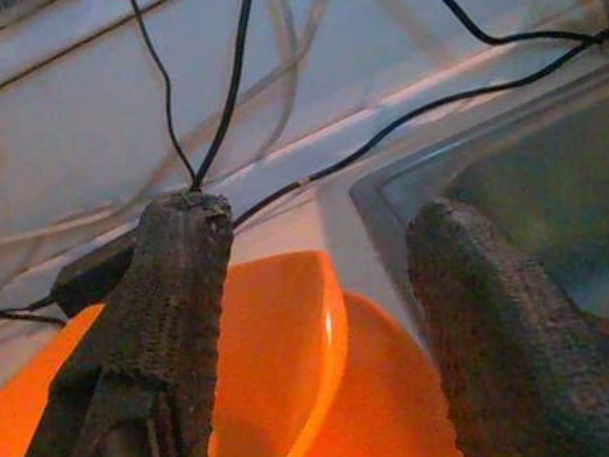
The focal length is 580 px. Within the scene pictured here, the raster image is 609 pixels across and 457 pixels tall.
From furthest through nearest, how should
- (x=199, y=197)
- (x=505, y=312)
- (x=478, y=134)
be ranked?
(x=478, y=134), (x=199, y=197), (x=505, y=312)

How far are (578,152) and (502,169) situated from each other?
0.064 meters

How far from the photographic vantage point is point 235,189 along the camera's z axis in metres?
0.522

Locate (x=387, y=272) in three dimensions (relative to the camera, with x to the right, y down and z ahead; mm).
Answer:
(49, 27, 342)

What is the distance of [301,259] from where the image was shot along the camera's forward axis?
0.785ft

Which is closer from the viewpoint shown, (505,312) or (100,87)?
(505,312)

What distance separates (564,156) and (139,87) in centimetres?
35.1

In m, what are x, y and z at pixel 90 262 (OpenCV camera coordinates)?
(-0.192, 0.031, 0.499)

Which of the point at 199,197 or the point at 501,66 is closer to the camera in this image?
the point at 199,197

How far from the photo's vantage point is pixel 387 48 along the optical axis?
1.628 feet

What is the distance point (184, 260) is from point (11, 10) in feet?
1.403

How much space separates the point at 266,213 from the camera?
50.2 centimetres

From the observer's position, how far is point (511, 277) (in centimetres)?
7.4

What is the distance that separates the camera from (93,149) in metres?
0.496

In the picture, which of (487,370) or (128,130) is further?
(128,130)

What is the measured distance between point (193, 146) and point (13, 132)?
6.35 inches

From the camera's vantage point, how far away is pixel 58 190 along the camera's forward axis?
0.509 meters

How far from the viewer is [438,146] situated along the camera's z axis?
0.464 metres

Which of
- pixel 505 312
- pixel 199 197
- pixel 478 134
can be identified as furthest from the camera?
pixel 478 134

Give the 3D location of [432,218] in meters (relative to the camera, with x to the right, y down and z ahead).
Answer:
(0.022, -0.002, 0.097)

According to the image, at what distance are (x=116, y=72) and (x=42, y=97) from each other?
0.070 metres

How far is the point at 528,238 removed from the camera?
447 millimetres

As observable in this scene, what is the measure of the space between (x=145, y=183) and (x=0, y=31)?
0.174 meters
